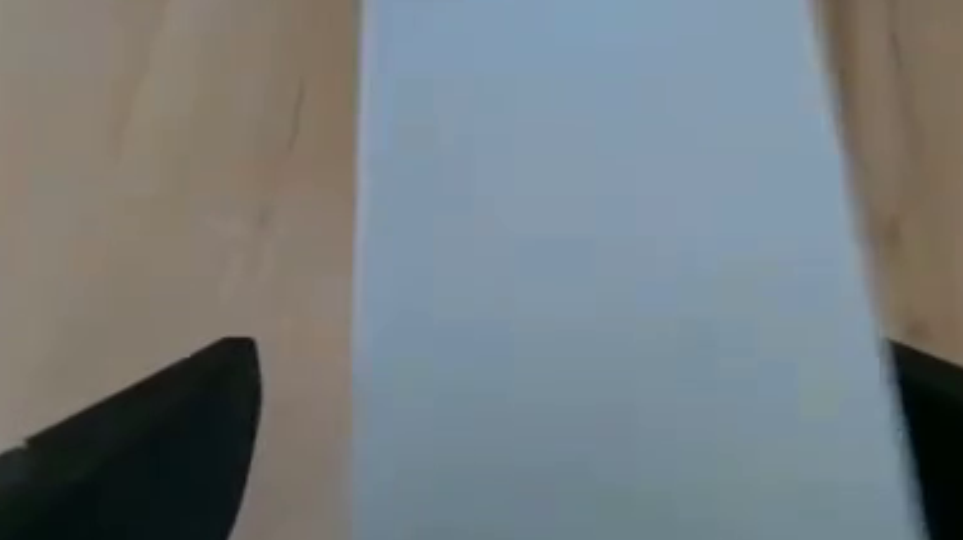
Q: How much further along its pointing direction must the tool tip go to reach the level of the white strip @ [561, 148]?
A: about 0.5 centimeters
Q: Can you confirm the jaws are lined up with the white strip @ [561, 148] to within 5 centimeters? (Y/N)
A: Y
